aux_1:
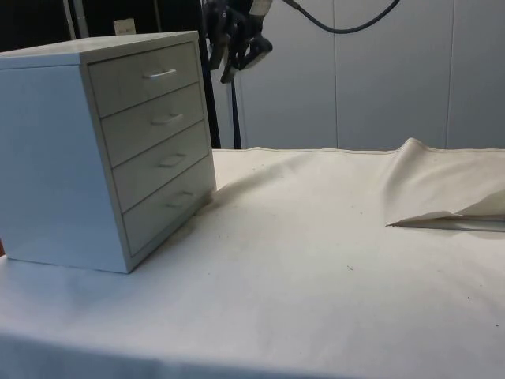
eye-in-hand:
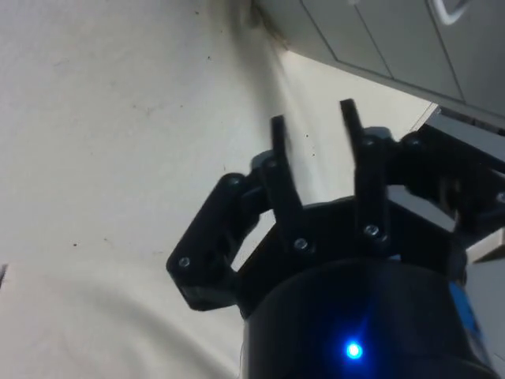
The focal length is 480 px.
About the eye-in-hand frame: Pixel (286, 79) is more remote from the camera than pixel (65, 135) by 4.7 in.
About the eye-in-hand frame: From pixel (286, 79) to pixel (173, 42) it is 6.2 in.
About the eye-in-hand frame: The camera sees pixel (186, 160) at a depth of 22.3 in.
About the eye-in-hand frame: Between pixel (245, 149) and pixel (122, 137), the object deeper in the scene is pixel (245, 149).
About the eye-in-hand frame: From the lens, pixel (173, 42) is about 19.7 in away.
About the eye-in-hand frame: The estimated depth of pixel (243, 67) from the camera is 21.9 in.
